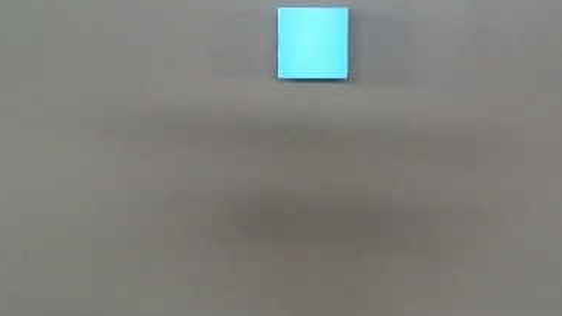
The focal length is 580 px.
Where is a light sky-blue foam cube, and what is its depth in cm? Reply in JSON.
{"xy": [313, 33], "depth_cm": 50.2}
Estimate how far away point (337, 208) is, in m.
0.593
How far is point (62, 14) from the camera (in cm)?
55.5
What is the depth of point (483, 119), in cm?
57.1
